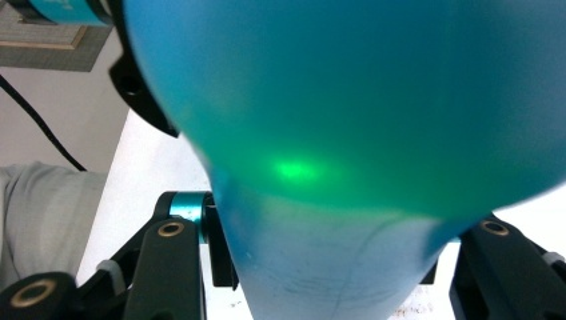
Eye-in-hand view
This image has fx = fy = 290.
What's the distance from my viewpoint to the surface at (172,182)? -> 10.1 inches
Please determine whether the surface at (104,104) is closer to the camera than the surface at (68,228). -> no
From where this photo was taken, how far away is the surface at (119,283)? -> 2.7 inches
